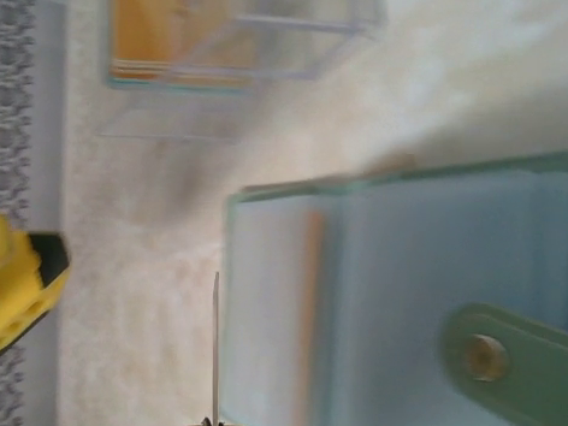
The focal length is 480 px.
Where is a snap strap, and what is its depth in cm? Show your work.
Position in the image: (521, 366)
Edges: (510, 420), (551, 328)
Apparent size = sqrt((551 - 510)^2 + (420 - 328)^2) = 101 px
Physical size ≈ 2.1 cm
Depth = focal length * physical size / apparent size = 480 * 2.1 / 101 = 10.0 cm
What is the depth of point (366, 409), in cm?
14.7
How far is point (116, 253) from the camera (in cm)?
40.0
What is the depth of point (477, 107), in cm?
12.4
